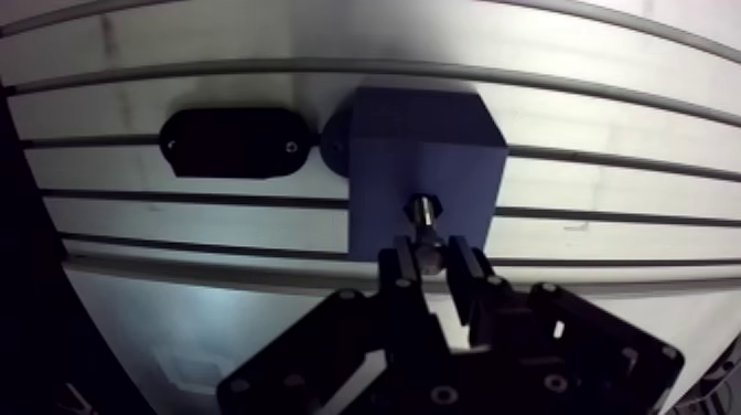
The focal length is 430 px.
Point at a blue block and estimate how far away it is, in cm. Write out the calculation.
Pixel: (428, 146)
Edges: (350, 174), (501, 174)
Size in the image = 501 − 350 = 151 px
Real size ≈ 7.3 cm
Depth = focal length × real size / size in the image = 430 × 7.3 / 151 = 20.8 cm
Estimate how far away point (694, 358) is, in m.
0.39
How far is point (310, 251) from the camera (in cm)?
32.6
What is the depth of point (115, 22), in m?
0.22
